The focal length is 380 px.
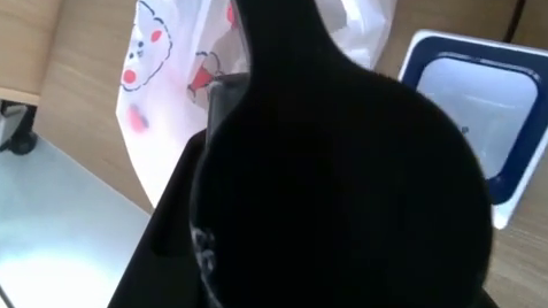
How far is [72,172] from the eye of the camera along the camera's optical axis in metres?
1.804

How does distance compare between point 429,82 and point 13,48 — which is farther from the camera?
point 13,48

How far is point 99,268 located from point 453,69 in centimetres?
175.5

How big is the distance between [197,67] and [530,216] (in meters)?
0.315

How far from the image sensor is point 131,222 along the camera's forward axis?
1.553 meters

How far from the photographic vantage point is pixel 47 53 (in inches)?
24.52

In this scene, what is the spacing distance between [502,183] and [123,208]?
5.202ft

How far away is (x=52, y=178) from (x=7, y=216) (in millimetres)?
534

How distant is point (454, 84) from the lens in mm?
239

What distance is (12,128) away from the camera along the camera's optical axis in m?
1.799

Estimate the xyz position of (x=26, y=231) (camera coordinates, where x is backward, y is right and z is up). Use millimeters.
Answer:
(-1974, -1397, -439)

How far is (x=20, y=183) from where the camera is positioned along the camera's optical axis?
81.65 inches

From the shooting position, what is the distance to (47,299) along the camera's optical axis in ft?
5.925

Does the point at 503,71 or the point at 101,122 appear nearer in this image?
the point at 503,71

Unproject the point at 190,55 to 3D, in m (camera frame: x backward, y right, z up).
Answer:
(-0.353, -0.081, 0.094)

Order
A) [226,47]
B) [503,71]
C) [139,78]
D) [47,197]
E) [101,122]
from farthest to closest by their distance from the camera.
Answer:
[47,197], [101,122], [226,47], [139,78], [503,71]

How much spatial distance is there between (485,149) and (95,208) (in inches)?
69.34

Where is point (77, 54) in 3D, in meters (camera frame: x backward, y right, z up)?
(-0.569, -0.313, 0.159)

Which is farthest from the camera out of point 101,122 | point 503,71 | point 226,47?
point 101,122

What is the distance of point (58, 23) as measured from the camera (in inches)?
24.16

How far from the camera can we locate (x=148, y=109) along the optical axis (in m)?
0.345

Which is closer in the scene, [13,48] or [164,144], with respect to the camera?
[164,144]

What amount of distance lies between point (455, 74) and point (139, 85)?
25.2 cm
